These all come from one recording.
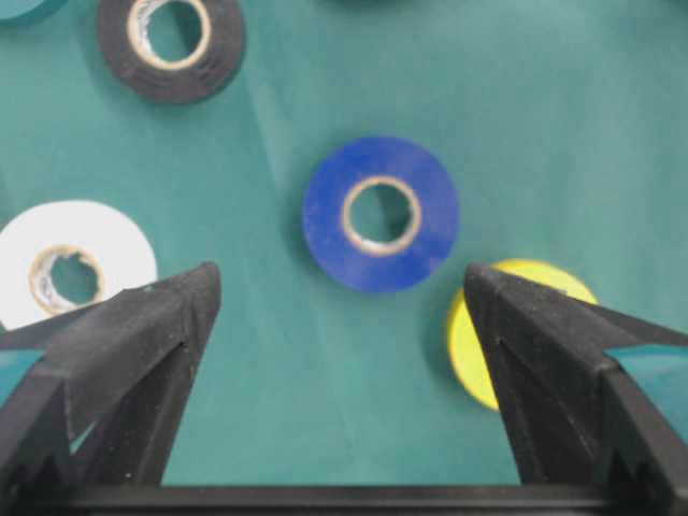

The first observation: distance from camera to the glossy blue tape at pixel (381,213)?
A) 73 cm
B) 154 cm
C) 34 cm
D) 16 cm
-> C
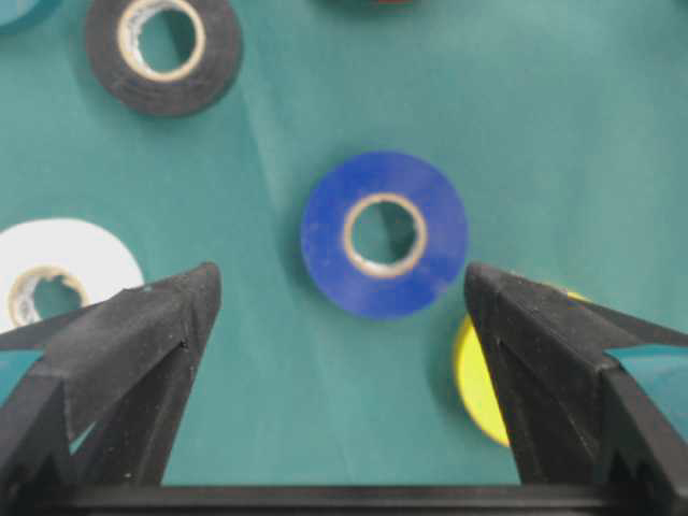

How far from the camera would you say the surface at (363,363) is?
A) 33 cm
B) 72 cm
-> A
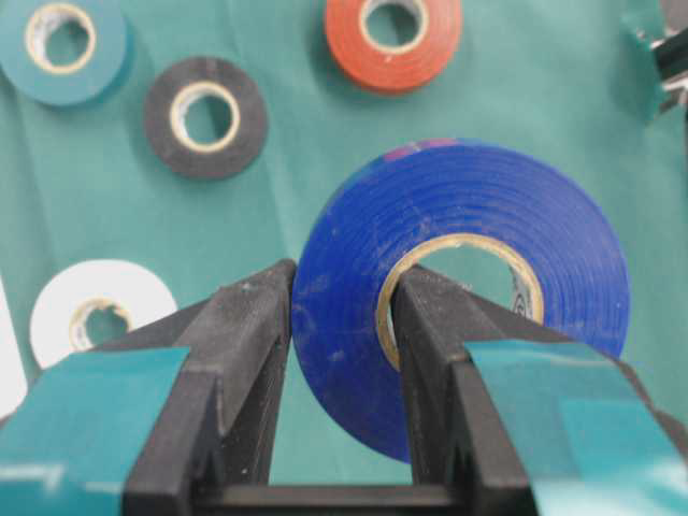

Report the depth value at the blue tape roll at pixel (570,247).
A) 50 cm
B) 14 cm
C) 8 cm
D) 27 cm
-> B
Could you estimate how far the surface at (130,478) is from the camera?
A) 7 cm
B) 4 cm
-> A
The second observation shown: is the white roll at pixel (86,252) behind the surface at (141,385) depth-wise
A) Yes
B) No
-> A
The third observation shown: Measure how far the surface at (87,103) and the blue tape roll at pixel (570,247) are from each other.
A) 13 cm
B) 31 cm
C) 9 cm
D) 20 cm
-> B
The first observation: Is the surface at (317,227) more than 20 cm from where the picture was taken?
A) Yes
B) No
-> A
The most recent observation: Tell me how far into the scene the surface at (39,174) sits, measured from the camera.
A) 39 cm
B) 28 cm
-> A
